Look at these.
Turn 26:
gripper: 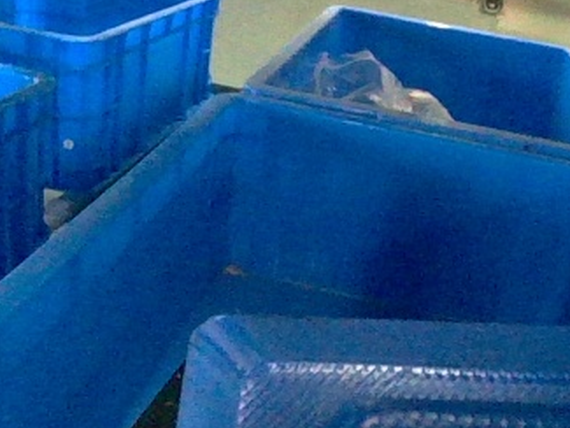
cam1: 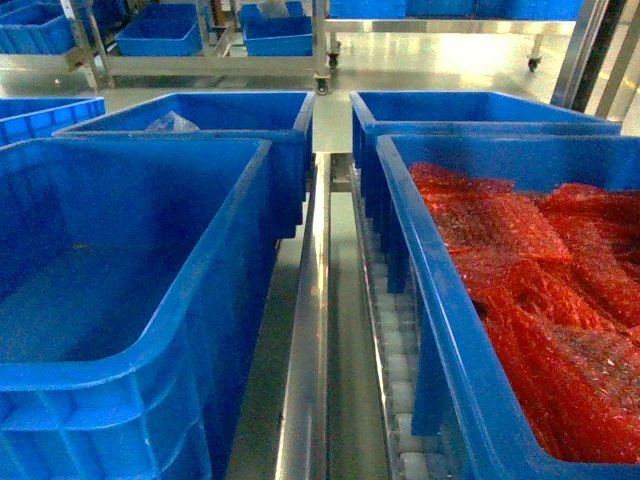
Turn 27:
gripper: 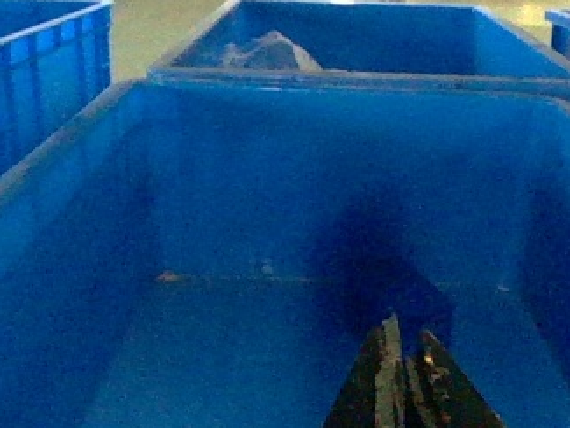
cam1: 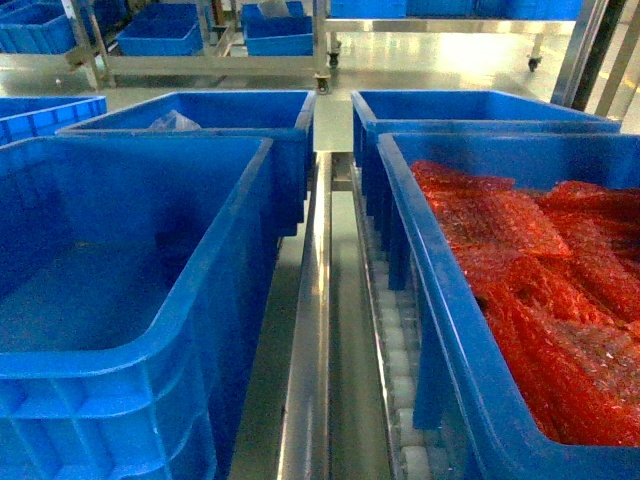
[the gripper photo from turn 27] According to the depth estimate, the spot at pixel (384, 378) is 9 cm from the camera.
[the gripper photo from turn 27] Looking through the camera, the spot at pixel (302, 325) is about 51 cm away.
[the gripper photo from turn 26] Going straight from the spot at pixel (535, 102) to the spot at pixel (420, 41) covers 18 cm.
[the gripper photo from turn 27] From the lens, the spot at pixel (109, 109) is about 45 cm away.
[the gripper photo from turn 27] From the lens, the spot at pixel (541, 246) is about 49 cm away.
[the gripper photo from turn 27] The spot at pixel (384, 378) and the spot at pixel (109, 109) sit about 39 cm from each other.
